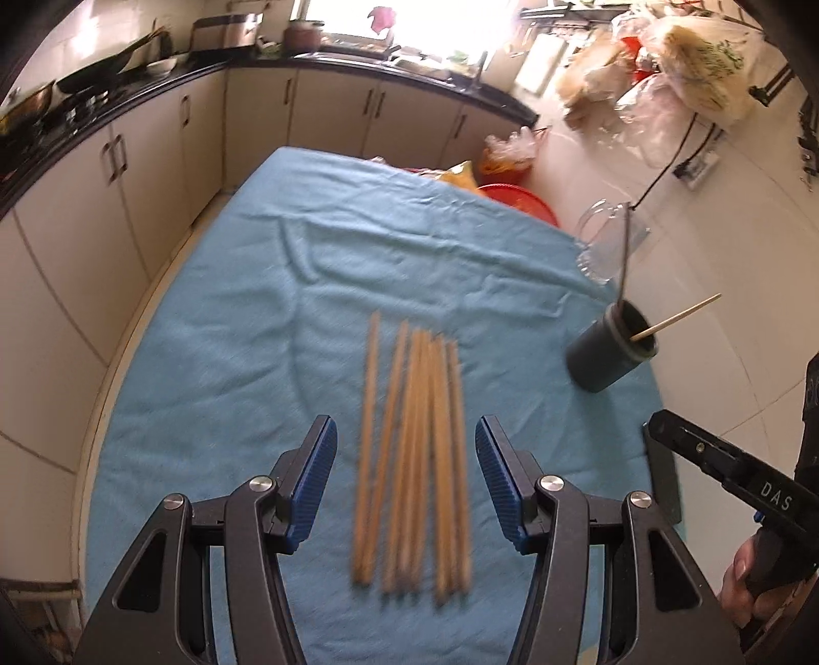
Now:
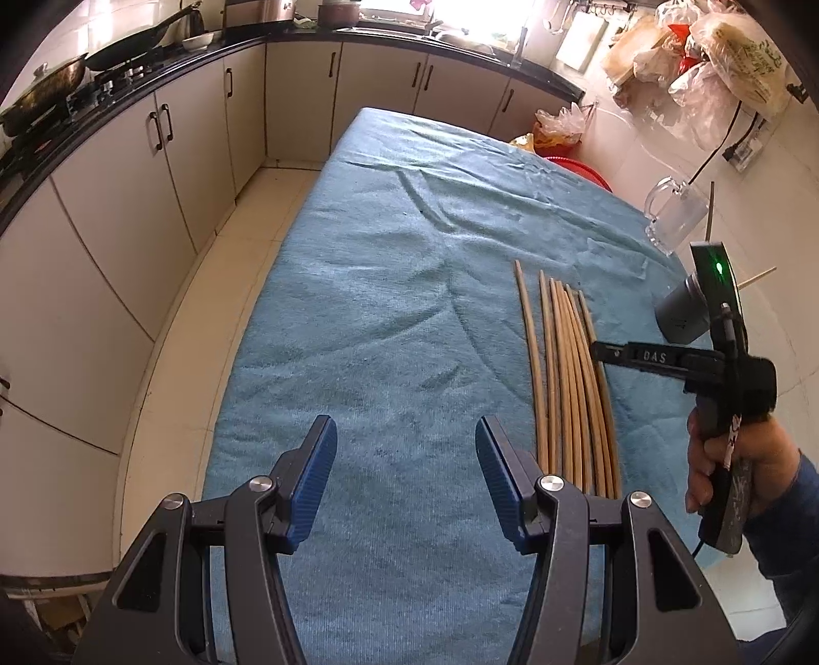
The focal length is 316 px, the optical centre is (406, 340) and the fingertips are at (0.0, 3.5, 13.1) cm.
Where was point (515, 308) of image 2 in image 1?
[359, 363]
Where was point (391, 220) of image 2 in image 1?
[254, 276]
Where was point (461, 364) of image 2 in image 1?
[286, 422]
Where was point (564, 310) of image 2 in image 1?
[421, 363]
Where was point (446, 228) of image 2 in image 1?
[308, 281]
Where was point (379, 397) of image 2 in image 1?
[207, 448]
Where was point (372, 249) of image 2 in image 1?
[228, 308]
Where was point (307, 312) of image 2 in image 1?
[162, 370]
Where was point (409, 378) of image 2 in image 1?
[234, 434]
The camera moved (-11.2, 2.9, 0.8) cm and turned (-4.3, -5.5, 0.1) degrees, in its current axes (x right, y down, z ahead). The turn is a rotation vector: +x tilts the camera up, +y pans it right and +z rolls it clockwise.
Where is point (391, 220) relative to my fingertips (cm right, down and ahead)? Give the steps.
In image 1: (254, 276)
Lens distortion: too large to triangulate
Depth ≈ 29.0 cm
Right of the camera ≈ -1.5 cm
Down from the camera ≈ -11.7 cm
Offset = (right, down, depth) - fingertips = (-1.5, -11.7, 29.0) - (0.0, 3.5, 13.1) = (-1.5, -15.2, 15.9) cm
Is that point where the fingertips would close? no
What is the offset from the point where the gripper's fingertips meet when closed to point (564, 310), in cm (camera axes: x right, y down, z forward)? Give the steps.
In image 1: (421, 363)
Lens distortion: too large to triangulate
Depth ≈ 28.2 cm
Right of the camera ≈ 15.5 cm
Down from the camera ≈ -3.0 cm
Offset = (right, down, depth) - fingertips = (15.5, -3.0, 28.2) - (0.0, 3.5, 13.1) = (15.5, -6.5, 15.1) cm
Is that point where the fingertips would close? no
